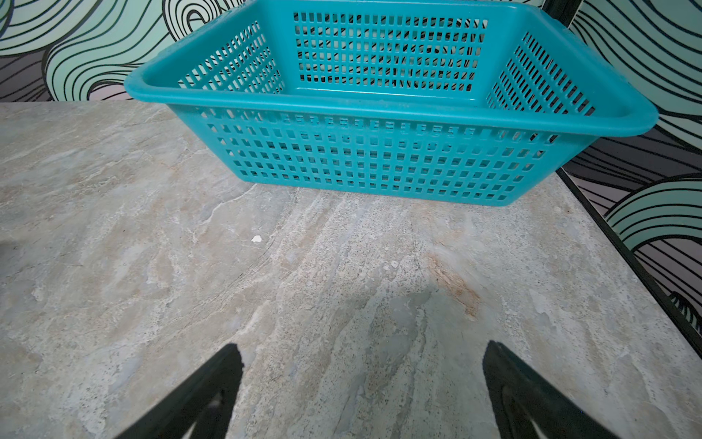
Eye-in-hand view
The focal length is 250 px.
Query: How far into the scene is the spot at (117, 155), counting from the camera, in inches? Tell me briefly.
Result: The spot at (117, 155) is at a depth of 11.4 in.
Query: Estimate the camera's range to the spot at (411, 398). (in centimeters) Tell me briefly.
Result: The distance from the camera to the spot at (411, 398) is 14.9 cm.
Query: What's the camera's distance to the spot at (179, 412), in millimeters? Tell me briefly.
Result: Relative to the camera, the spot at (179, 412) sits at a depth of 65 mm.
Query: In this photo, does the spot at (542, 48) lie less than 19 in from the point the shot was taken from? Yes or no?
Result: yes
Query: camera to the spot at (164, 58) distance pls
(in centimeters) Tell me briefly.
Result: The spot at (164, 58) sits 19.4 cm from the camera.
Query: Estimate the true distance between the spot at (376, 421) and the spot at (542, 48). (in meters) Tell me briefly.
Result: The 3D distance between the spot at (376, 421) and the spot at (542, 48) comes to 0.333 m.
